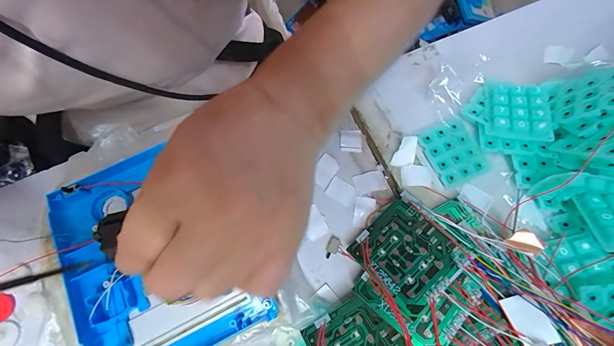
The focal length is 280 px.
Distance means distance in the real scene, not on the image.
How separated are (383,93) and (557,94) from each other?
15.1cm

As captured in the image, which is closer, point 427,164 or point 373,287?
point 373,287

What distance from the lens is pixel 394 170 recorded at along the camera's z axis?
26.3 centimetres

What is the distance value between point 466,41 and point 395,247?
24.3cm

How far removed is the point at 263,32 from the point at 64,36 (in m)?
0.29

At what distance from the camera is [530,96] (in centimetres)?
24.7

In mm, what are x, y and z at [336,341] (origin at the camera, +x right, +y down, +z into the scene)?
(22, 125, 208)

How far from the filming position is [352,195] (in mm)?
269

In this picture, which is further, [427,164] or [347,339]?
[427,164]

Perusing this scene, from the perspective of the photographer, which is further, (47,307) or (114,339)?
(47,307)

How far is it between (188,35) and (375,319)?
0.26 metres

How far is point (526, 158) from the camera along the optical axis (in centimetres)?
25.1

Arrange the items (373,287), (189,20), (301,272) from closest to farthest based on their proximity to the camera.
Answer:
(189,20)
(373,287)
(301,272)

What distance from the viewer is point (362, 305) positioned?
221mm

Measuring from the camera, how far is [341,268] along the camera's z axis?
251 millimetres

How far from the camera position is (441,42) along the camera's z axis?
305 millimetres

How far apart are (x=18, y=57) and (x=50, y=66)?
0.049 ft

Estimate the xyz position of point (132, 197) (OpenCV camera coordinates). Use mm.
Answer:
(-149, 21, 240)

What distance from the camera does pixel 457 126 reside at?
26.6cm

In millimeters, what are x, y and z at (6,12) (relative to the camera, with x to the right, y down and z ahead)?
(-173, -92, 162)

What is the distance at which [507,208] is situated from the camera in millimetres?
254

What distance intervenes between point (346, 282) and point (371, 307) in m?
0.03

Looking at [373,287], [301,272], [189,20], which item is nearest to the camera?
[189,20]
